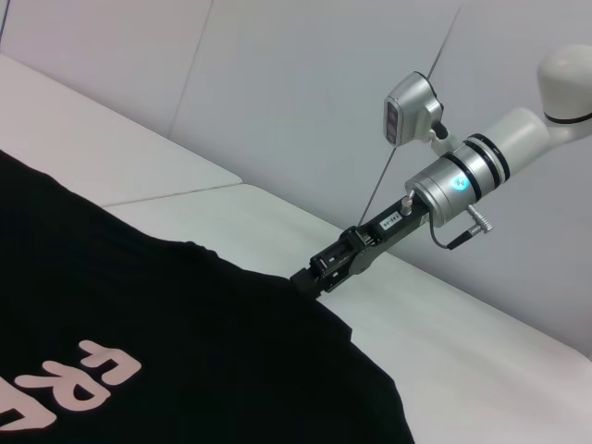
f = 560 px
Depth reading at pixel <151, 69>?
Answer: Roughly 37.5 inches.
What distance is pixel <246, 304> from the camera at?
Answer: Roughly 19.9 inches.
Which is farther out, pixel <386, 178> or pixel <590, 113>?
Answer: Pixel <386, 178>.
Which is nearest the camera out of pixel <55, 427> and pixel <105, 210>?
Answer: Pixel <55, 427>.
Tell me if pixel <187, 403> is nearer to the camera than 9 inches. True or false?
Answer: False.
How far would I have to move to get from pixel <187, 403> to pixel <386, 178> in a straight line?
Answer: Roughly 22.4 inches.
